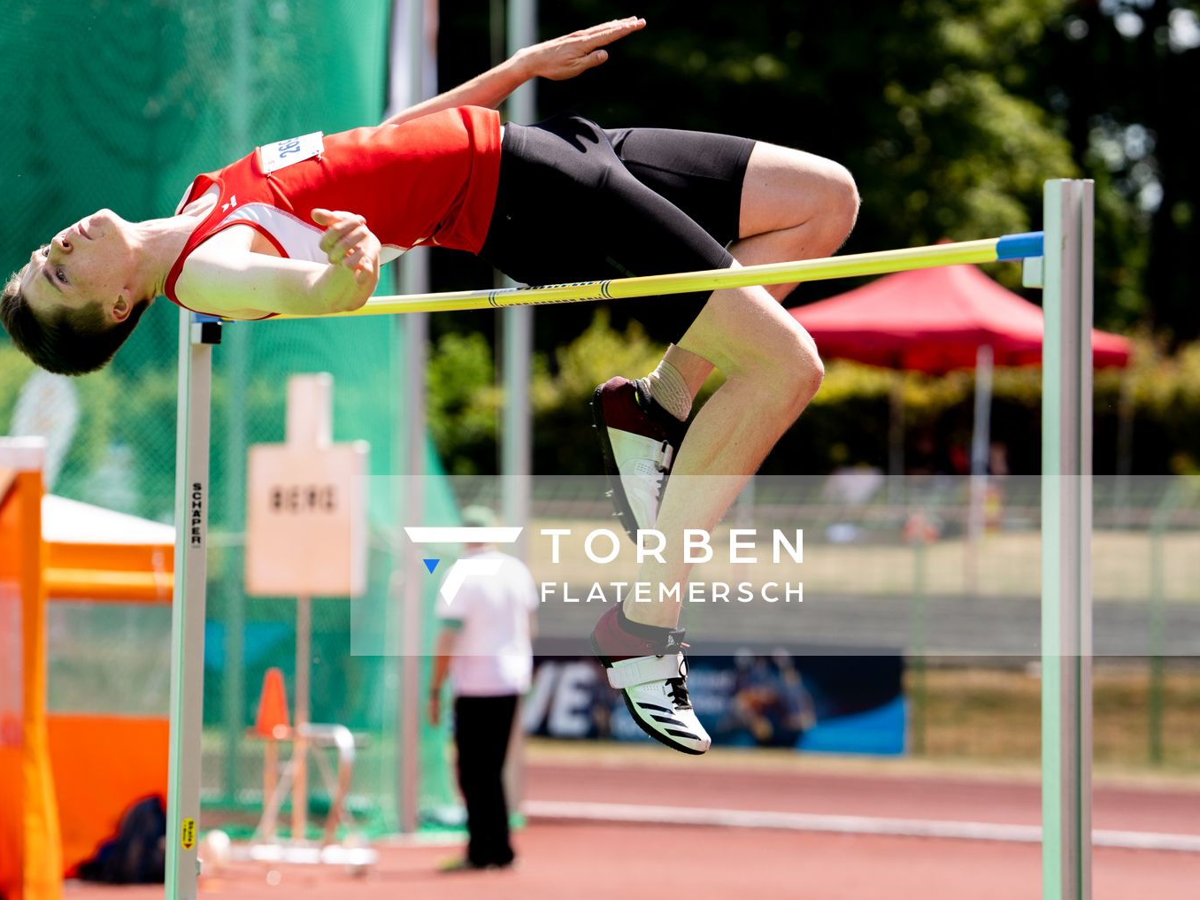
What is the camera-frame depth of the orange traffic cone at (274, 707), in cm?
1984.4
